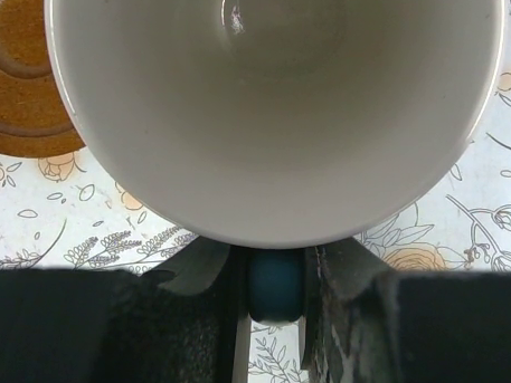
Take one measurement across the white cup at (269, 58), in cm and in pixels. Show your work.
Physical size: about 8.4 cm
Opposite edges: (51, 58), (499, 58)
Apparent size = 499 - 51 = 448 px
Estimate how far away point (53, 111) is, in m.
0.18
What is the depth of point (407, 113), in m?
0.10
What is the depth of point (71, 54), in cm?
8.1
